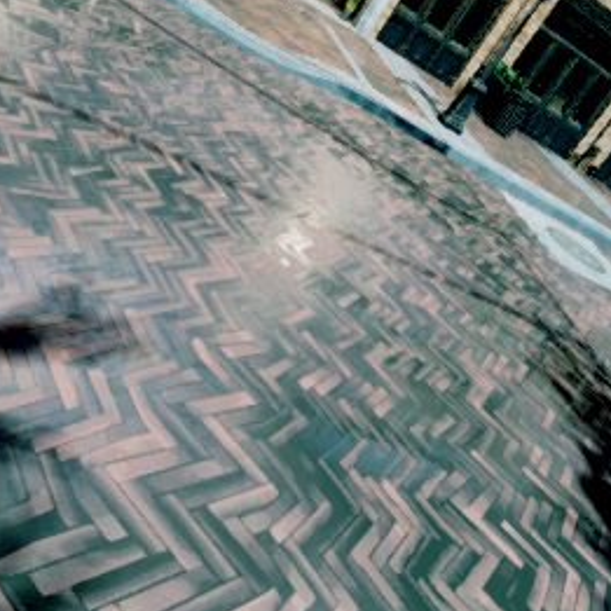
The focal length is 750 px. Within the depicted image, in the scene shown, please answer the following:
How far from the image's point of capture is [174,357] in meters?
3.51

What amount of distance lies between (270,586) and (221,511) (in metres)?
0.33

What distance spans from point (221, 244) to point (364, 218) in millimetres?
2111

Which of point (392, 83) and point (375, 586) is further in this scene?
point (392, 83)

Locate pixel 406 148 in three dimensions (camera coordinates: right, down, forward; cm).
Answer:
(134, -207, 954)

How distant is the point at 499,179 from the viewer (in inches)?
435

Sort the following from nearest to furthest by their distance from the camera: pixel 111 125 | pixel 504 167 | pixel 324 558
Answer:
pixel 324 558 → pixel 111 125 → pixel 504 167

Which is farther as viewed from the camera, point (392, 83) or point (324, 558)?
point (392, 83)

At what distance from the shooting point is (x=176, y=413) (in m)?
3.23

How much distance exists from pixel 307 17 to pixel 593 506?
10.6 m

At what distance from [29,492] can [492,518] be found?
2292 millimetres

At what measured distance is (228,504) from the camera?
9.76 ft

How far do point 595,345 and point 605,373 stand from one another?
60 centimetres

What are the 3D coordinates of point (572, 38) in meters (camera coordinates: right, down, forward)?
(6.21, -6.22, 16.31)

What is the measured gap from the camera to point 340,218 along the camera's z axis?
610 cm

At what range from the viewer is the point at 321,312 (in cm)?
462

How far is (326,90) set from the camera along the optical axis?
9.64m

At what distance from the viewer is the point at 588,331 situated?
7538 millimetres

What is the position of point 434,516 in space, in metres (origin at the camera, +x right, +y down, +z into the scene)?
(0.63, 0.98, 3.60)

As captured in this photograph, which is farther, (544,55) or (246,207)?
(544,55)

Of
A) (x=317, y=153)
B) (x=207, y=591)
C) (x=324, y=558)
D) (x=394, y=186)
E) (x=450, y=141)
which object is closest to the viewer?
(x=207, y=591)

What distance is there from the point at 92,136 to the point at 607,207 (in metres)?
13.2

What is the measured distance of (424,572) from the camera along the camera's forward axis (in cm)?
326
